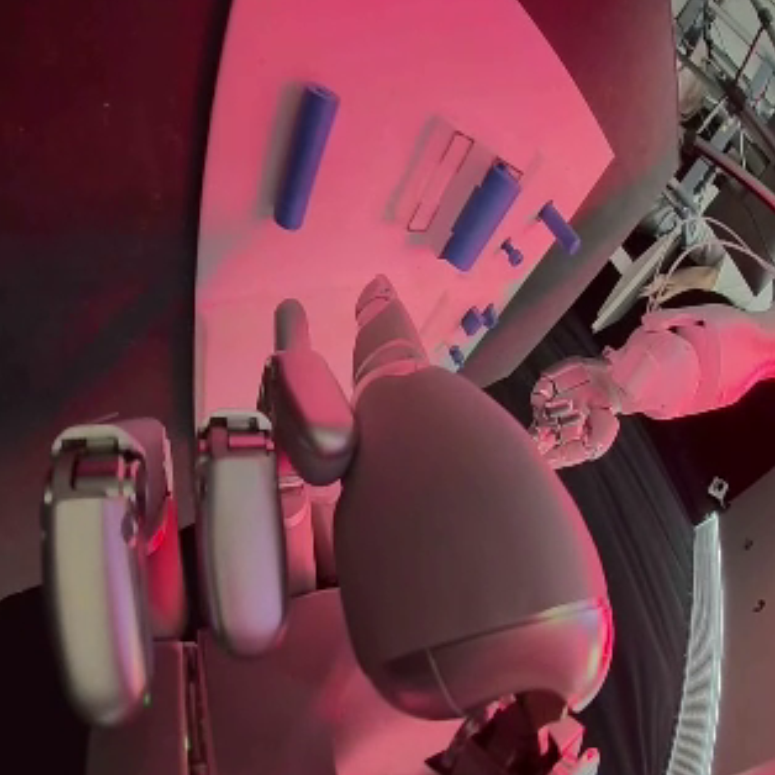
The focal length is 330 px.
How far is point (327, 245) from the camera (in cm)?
18.1
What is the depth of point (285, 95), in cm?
10.8
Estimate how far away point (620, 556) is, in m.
1.269
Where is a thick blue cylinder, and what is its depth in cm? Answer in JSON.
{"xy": [314, 114], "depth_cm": 10.8}
